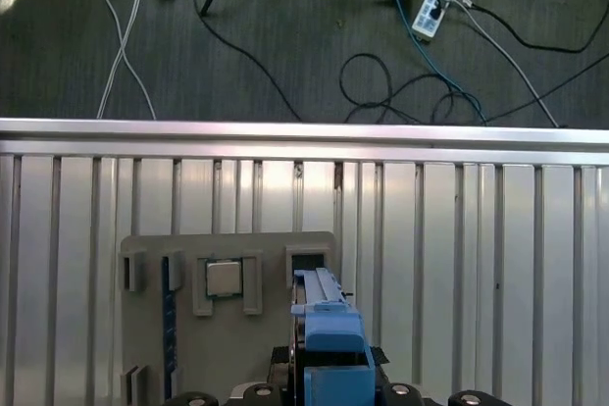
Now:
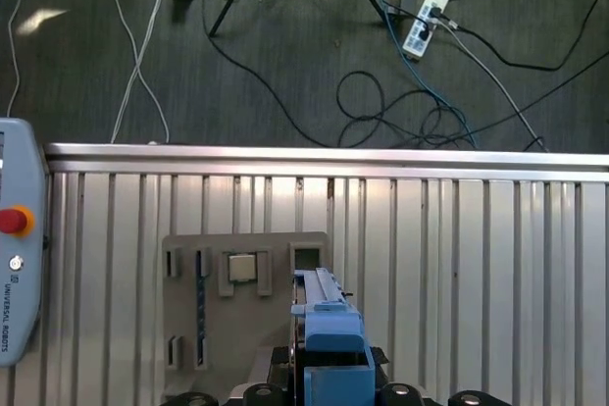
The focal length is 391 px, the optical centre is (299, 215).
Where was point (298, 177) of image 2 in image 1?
[296, 162]
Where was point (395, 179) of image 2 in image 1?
[422, 164]
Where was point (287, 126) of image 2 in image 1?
[286, 115]
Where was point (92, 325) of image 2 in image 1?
[32, 351]
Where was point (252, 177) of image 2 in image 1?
[237, 160]
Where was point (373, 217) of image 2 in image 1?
[393, 213]
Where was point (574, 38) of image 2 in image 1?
[600, 17]
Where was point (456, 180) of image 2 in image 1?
[499, 165]
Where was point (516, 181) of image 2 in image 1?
[576, 166]
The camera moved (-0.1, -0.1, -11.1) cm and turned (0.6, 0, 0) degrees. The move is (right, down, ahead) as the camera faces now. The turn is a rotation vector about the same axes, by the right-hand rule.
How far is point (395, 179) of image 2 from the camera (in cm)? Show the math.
In image 1: (422, 164)
Lens distortion: small
Without the rotation = (422, 164) rotated by (-0.6, 0, 0) degrees = (422, 168)
Parallax in x = 422 - 395 = 27 px
Pixels from centre = 422 - 299 = 123 px
Depth = (focal length · move right - pixels from centre · move ahead) / parallax = (391 · (-0.1) - 123 · (-11.1)) / 27 = (-39.1 - (-1365.3)) / 27 = 1326.2 / 27 = 49.1 cm
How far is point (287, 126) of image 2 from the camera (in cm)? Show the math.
In image 1: (286, 115)
Lens distortion: small
Without the rotation = (286, 115) rotated by (-0.6, 0, 0) degrees = (286, 119)
Parallax in y = 119 - 126 = -7 px, too small to triangulate
Estimated depth ≈ 134.6 cm
